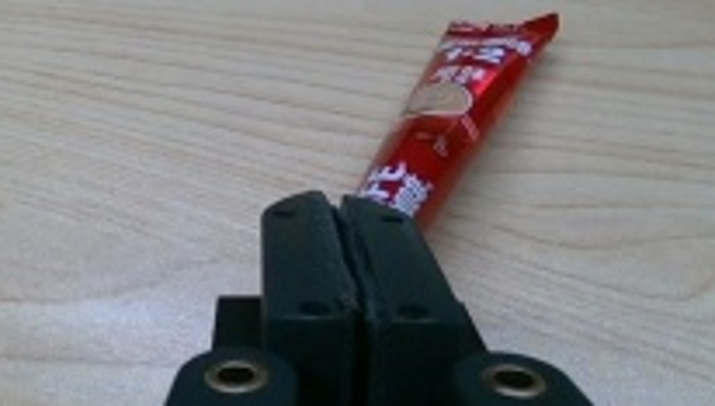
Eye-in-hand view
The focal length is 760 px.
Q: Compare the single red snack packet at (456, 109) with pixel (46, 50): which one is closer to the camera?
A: the single red snack packet at (456, 109)
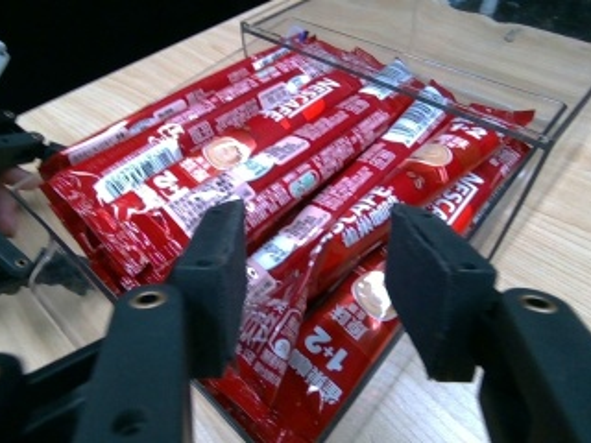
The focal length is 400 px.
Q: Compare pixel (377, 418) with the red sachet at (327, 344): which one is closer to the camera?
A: the red sachet at (327, 344)
